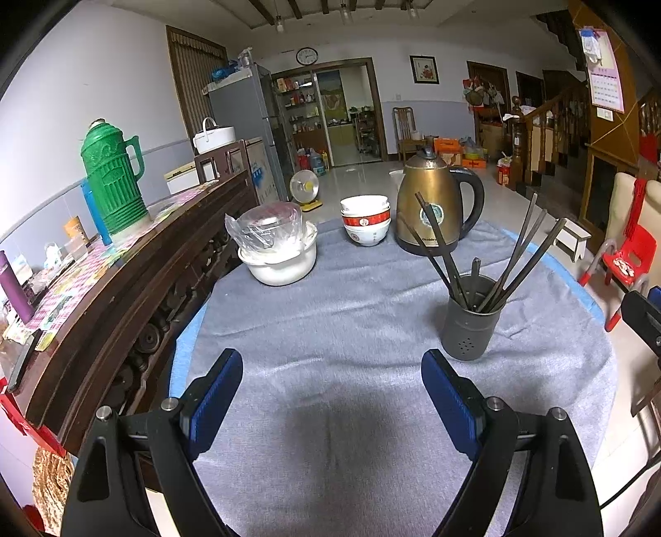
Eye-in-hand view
Camera distance of the spot at column 499, row 332? Reply in plain English.
=> Estimated at 1.1 feet.
If I'm looking through this camera, how far away is the spot at column 349, row 174? Reply in plain English.
=> About 12.0 feet.
Estimate the real-world distance between the spot at column 219, row 317 and the spot at column 499, row 332. Reply in plain English.
=> Just about 1.7 feet.
If I'm looking through this camera, how far away is the spot at column 253, row 150? Reply in plain English.
=> The depth is 6.4 feet.
Please tell me the depth of the spot at column 204, row 92 as seen from the camera. Reply in plain English.
=> About 6.6 feet.
Find the distance between the spot at column 219, row 317 and the camera. Reply in plain English.
=> Roughly 1.6 feet.
